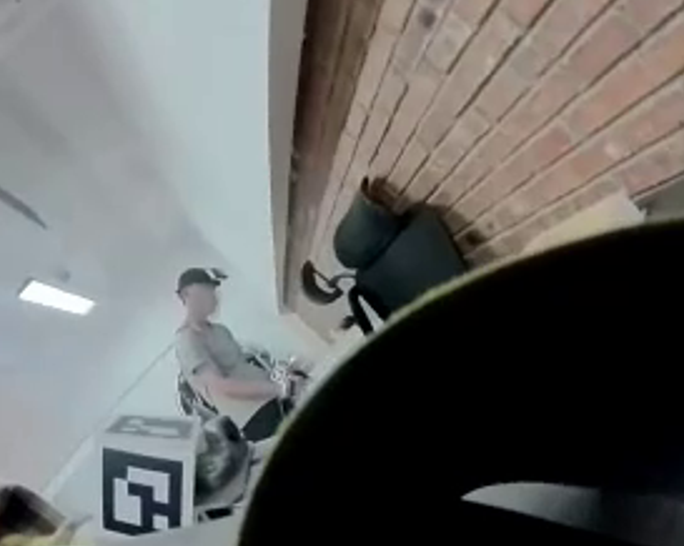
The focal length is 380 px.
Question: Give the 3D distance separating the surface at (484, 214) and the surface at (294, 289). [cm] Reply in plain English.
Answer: Taking depth into account, the surface at (484, 214) and the surface at (294, 289) are 262 cm apart.

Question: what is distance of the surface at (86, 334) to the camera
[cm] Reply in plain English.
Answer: The range from the camera to the surface at (86, 334) is 407 cm.

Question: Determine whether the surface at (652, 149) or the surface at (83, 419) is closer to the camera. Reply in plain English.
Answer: Comparing the surface at (652, 149) with the surface at (83, 419), the nearer to the camera is the surface at (652, 149).

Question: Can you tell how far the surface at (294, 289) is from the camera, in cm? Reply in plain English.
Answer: The distance from the camera to the surface at (294, 289) is 331 cm.

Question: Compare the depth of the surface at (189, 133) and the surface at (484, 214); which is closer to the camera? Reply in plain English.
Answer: Of the surface at (484, 214) and the surface at (189, 133), the one nearer the lens is the surface at (484, 214).

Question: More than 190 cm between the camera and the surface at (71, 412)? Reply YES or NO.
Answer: YES

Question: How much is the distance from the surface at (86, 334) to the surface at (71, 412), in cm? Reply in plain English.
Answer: Taking depth into account, the surface at (86, 334) and the surface at (71, 412) are 106 cm apart.

